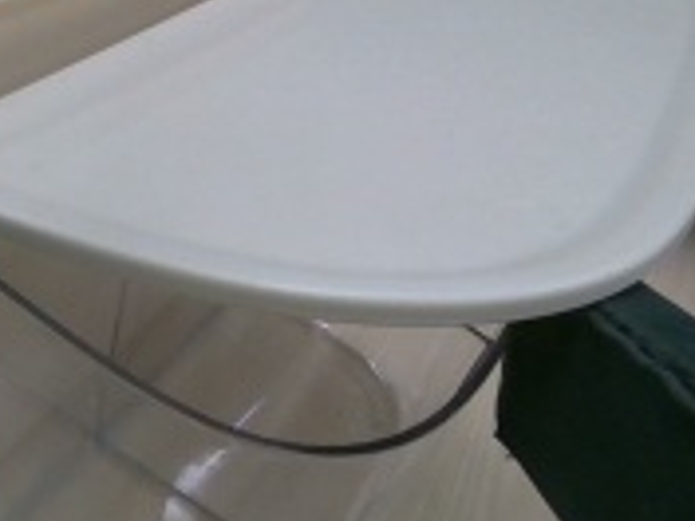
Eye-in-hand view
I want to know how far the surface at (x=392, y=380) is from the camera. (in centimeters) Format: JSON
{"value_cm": 28.2}
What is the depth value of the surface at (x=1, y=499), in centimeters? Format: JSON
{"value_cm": 20.0}
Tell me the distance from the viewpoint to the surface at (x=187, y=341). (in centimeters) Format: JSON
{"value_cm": 26.5}
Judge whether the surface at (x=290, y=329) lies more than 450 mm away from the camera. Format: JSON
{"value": false}
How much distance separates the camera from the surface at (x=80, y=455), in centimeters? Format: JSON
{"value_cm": 21.9}
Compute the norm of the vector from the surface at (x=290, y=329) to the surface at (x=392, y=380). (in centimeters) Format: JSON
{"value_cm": 3.6}
